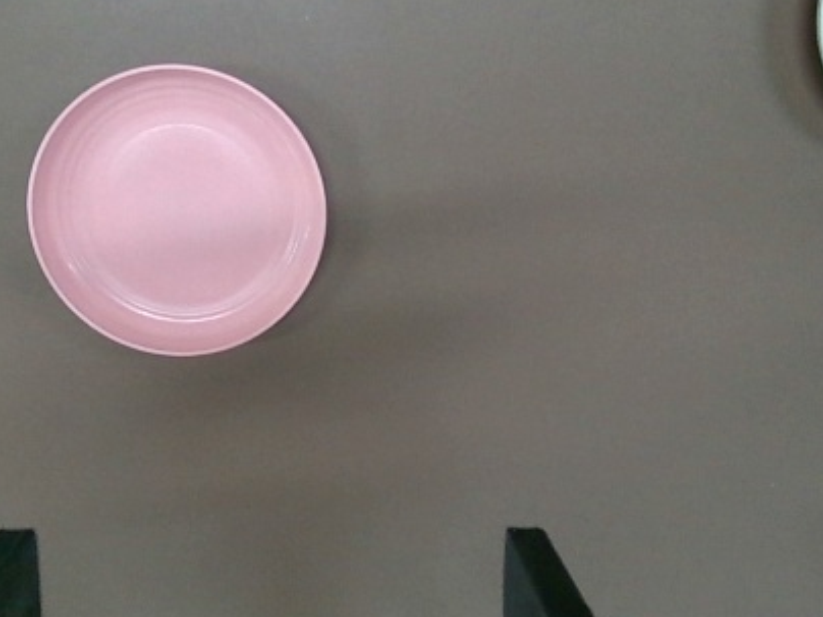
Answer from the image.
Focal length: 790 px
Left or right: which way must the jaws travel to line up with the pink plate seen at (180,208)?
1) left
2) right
1
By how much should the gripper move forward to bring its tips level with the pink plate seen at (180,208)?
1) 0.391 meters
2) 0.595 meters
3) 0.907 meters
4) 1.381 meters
1
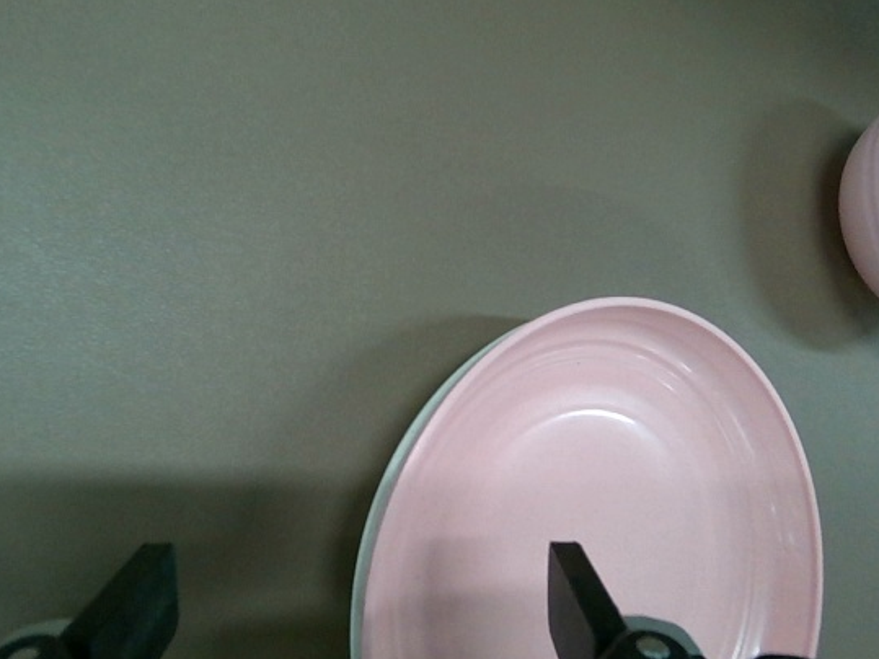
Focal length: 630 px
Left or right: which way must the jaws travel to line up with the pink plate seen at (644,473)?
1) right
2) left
1
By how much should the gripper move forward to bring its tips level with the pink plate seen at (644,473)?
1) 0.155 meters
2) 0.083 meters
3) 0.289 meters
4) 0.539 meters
2
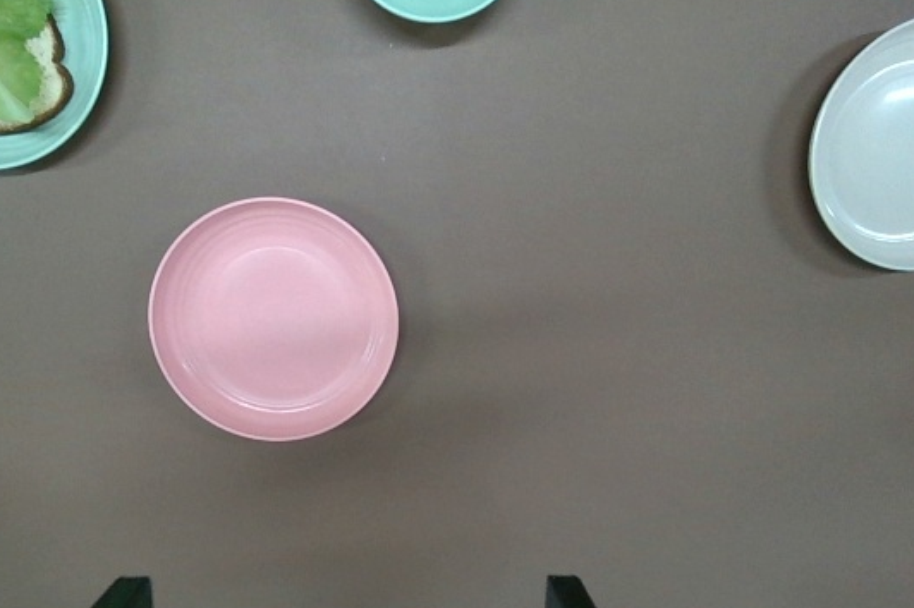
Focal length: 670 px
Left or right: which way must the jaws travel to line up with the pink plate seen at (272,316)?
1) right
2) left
2
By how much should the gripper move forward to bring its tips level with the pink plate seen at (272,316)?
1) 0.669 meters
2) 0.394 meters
2
